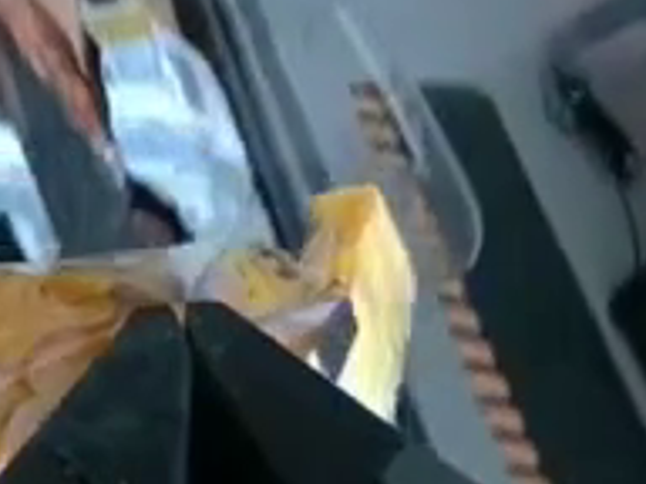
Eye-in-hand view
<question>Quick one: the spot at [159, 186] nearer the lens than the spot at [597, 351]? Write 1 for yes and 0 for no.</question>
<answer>1</answer>
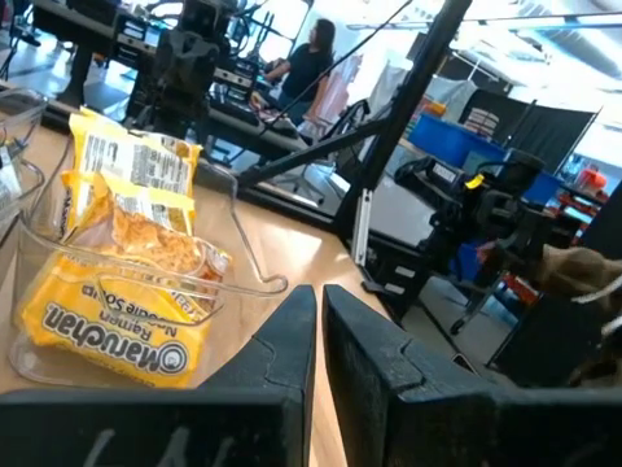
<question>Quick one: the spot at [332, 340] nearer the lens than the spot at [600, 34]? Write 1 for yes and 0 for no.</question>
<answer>1</answer>
